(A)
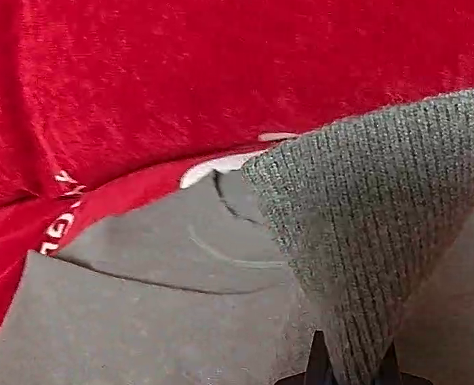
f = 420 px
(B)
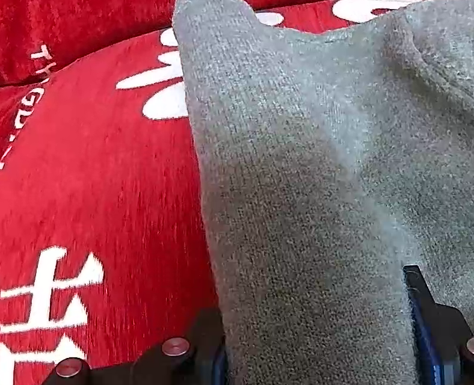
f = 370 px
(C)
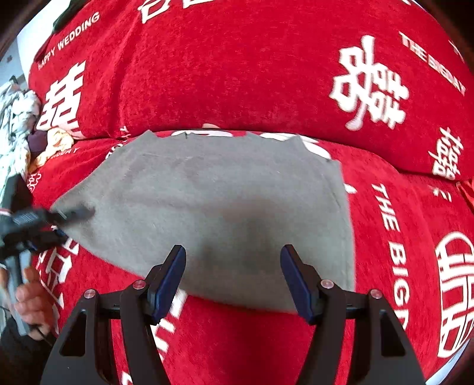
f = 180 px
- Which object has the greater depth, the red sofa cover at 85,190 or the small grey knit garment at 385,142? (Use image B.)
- the red sofa cover
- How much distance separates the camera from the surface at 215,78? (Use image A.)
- approx. 10.8 inches
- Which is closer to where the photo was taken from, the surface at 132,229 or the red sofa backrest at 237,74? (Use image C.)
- the surface at 132,229
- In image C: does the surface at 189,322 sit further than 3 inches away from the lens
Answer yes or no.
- yes
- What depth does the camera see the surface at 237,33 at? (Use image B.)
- approx. 5.9 inches
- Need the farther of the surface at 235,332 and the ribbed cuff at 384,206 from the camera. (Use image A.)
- the surface at 235,332
